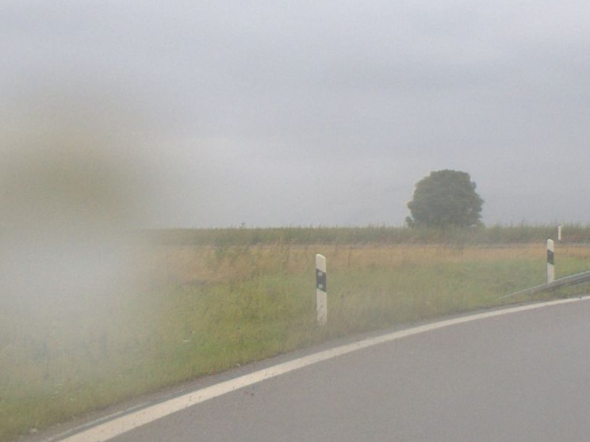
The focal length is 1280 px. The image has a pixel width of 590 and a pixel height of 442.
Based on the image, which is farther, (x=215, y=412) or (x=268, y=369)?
(x=268, y=369)

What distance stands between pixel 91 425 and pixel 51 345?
19.2 feet

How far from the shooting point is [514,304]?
21.3 m

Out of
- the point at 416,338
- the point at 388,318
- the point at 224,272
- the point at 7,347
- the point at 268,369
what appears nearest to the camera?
the point at 268,369

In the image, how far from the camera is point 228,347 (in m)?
14.8

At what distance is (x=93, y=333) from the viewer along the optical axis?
15.6 m

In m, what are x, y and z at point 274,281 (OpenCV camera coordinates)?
(-0.41, 1.21, 26.75)

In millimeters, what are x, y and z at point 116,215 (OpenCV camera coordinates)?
(-7838, -192, 56828)

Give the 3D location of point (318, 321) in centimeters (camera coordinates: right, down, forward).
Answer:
(31, 127, 1686)

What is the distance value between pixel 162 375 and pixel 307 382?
4.49 ft

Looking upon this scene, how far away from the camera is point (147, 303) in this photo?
65.2ft

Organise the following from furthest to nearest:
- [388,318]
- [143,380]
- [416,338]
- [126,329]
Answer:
[388,318]
[126,329]
[416,338]
[143,380]

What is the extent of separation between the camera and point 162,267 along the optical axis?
2718 centimetres

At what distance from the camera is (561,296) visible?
23.2 m

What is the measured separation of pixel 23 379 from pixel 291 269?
19.0 meters

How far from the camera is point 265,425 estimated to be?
952 cm

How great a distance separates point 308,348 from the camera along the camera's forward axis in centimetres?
1503

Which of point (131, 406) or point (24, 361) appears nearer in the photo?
point (131, 406)

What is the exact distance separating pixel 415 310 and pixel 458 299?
6.23ft

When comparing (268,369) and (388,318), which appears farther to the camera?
(388,318)

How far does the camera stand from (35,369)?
42.6 ft

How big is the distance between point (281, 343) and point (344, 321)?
88.1 inches

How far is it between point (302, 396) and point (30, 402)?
2.33 metres
